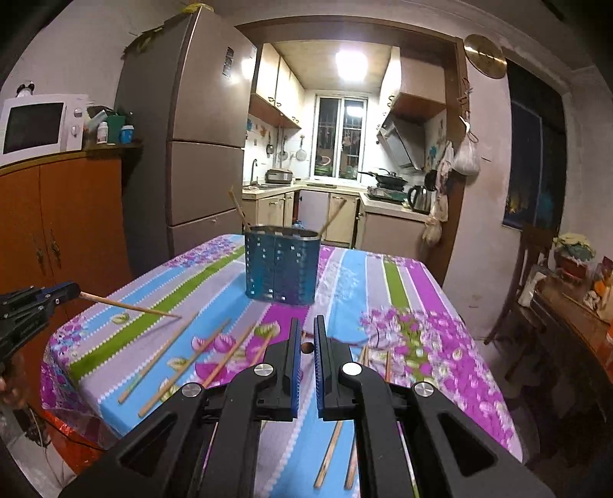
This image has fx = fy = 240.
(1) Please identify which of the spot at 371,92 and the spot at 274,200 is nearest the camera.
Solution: The spot at 274,200
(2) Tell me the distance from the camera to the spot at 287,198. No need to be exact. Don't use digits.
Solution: Two hundred fifty-six centimetres
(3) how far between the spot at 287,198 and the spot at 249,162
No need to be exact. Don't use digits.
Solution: Sixty-eight centimetres
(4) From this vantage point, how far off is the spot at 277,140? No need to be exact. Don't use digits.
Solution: Three hundred twenty-two centimetres
